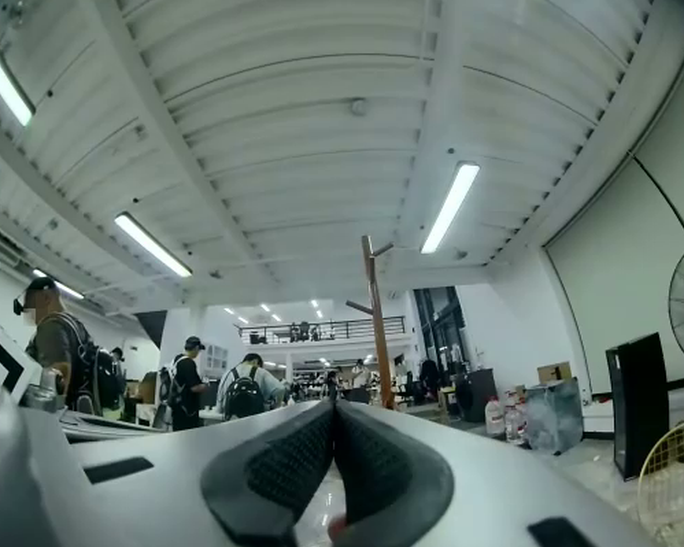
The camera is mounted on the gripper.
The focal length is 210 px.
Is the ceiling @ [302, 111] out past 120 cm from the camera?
yes
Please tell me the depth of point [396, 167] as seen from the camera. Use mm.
2119
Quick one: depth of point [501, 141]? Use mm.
1776
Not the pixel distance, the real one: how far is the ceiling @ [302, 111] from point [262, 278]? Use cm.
275.2
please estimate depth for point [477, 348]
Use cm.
431.6
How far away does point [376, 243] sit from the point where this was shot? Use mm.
3231
